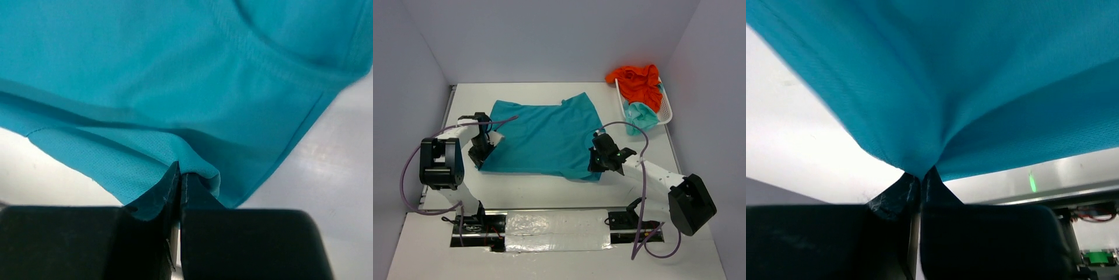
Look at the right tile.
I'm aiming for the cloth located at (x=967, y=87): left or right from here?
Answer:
Right
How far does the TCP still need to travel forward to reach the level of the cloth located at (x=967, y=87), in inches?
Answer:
0.7 inches
